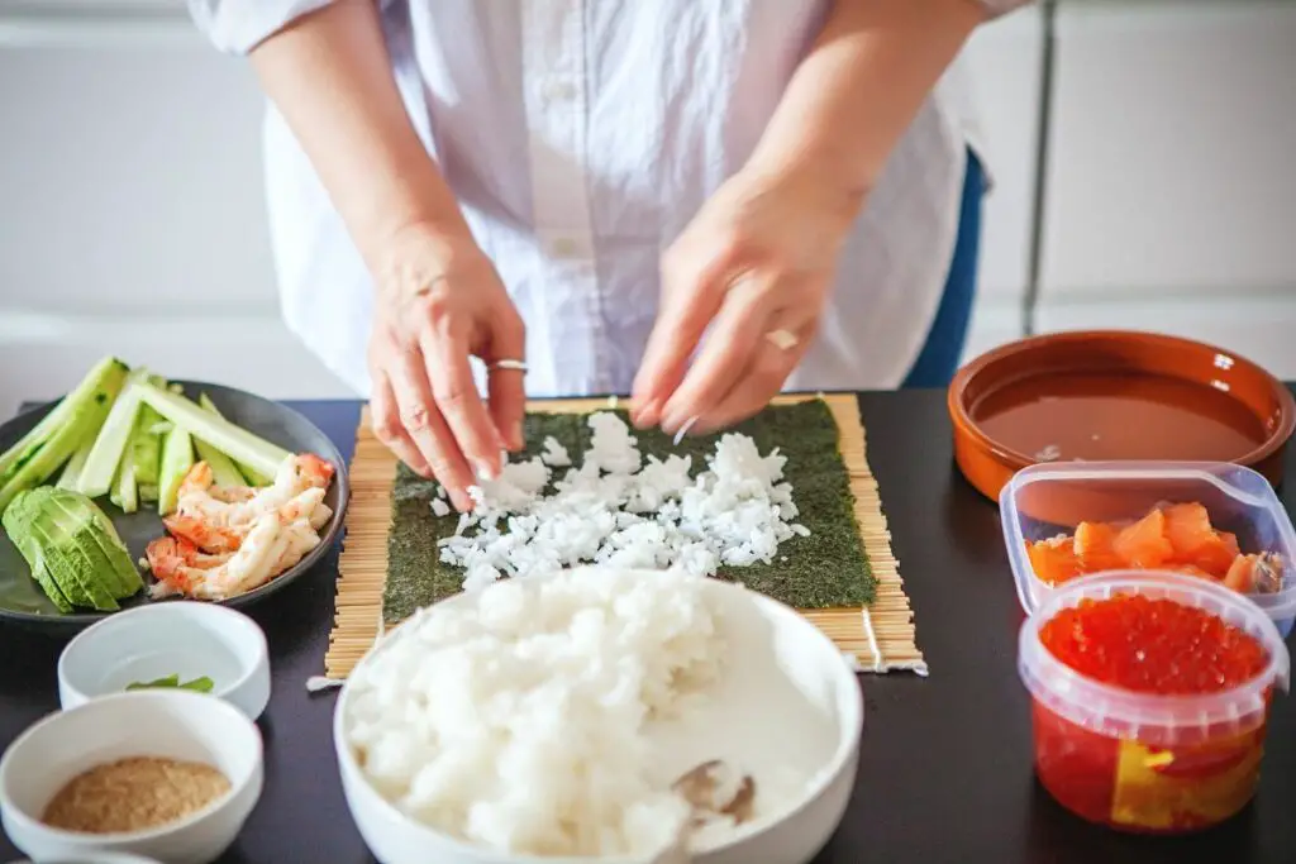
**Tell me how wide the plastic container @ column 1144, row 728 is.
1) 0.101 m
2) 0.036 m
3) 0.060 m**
1

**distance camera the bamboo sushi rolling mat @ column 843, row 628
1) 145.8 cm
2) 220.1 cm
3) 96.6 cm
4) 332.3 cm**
3

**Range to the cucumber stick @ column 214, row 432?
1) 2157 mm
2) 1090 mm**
2

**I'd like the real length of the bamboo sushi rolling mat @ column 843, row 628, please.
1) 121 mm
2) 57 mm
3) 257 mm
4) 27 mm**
3

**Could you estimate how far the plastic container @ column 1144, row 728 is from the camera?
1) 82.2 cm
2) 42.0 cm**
1

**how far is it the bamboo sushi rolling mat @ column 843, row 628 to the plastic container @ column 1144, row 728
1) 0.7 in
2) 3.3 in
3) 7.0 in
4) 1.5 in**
3

